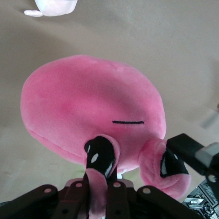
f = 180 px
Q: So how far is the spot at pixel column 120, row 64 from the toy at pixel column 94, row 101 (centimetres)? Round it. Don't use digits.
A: five centimetres
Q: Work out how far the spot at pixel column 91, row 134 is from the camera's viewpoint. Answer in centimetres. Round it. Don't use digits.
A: seventeen centimetres
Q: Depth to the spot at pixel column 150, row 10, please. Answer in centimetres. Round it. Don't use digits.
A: forty-four centimetres
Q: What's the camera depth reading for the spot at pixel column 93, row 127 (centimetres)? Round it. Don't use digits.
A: seventeen centimetres
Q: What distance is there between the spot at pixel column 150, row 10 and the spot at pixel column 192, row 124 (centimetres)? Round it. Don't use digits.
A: forty-eight centimetres
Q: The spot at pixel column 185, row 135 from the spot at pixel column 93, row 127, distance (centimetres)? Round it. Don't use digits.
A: nine centimetres
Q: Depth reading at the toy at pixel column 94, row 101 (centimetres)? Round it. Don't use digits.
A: seventeen centimetres
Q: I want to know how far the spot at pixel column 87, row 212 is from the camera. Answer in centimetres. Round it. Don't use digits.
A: eleven centimetres
